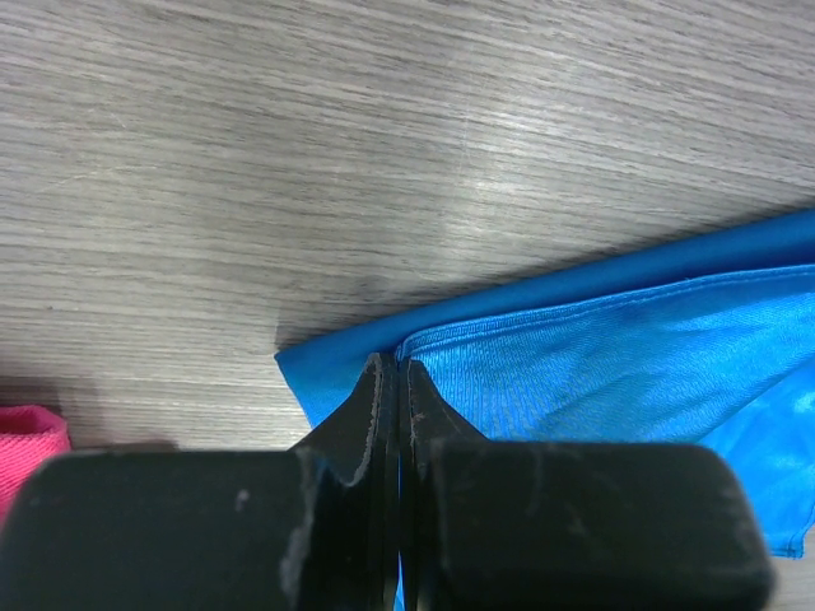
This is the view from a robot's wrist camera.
- How much more must the gripper move forward for its fingers to be level with the bright blue shiny cloth at <680, 340> in centimetres? Tell me briefly.
- Estimated 2.6 centimetres.
- What lateral offset do the fingertips have to make up to be aligned with the pink cloth at <32, 432> in centimetres? Reply in plain English.
- 10.5 centimetres to the left to line up with the pink cloth at <32, 432>.
- Tell me the sideways offset of the bright blue shiny cloth at <680, 340> relative to the end effector. [centimetres] Answer in a sentence.
- My estimate is 10.4 centimetres to the right.
